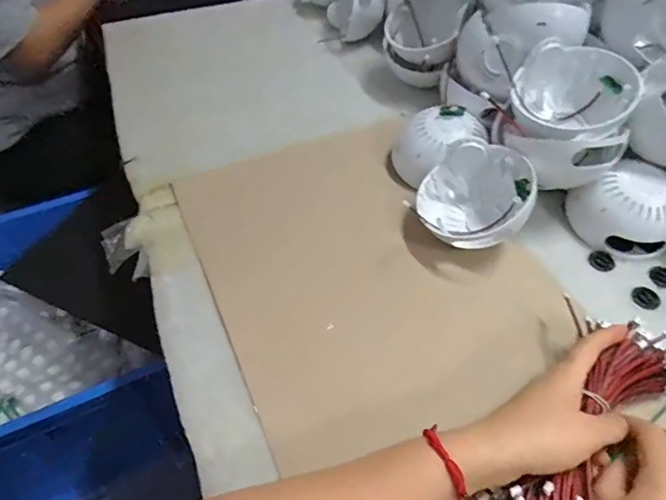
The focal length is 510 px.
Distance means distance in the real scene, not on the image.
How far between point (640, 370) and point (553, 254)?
0.15m

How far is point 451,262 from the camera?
1.726 ft

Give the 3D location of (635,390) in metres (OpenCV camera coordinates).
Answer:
(0.238, 0.111, 0.401)

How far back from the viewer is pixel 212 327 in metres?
0.46

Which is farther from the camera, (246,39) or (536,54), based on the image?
(246,39)

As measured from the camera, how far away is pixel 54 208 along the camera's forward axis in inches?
35.88

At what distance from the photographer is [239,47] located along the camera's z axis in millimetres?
851

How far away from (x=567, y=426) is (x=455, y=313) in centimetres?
16.5

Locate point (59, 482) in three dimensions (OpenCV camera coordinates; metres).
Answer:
(-0.340, 0.289, 0.630)

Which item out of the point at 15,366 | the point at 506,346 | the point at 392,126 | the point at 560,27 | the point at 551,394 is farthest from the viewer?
the point at 15,366

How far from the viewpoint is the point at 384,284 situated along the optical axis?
516 mm

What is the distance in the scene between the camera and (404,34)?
0.69 m

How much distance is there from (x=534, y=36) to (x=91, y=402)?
2.280 feet

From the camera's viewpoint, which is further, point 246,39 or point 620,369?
point 246,39

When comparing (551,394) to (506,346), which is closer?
(551,394)

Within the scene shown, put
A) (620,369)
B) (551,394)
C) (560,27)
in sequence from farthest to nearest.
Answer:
1. (560,27)
2. (620,369)
3. (551,394)

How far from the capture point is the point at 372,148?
62.8 cm

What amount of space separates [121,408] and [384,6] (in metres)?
0.67

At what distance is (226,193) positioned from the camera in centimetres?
58.7

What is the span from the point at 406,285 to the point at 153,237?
0.905 ft

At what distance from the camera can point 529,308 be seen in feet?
1.58

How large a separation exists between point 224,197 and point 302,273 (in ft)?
0.47

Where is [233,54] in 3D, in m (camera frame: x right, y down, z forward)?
(-0.167, -0.326, 0.849)
